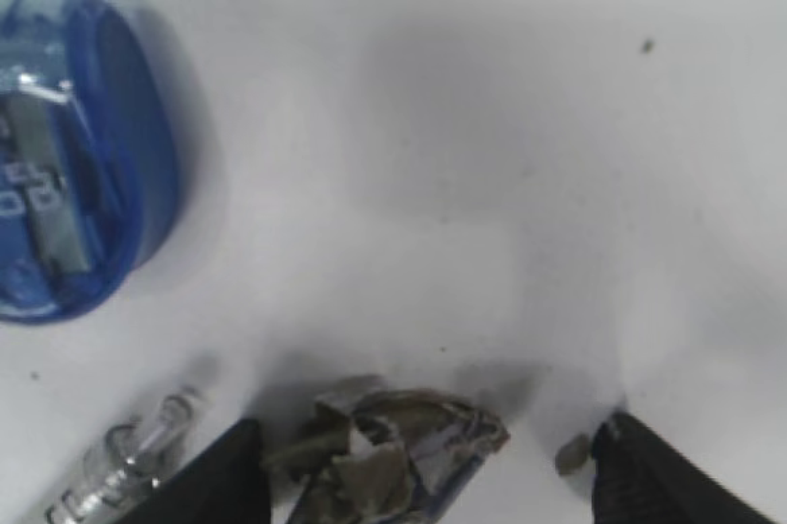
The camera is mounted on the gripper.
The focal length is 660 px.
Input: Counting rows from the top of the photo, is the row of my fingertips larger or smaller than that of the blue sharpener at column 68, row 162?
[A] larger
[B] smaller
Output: A
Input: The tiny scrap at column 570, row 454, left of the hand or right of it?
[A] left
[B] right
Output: B
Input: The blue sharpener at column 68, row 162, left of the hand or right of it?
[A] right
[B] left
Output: B
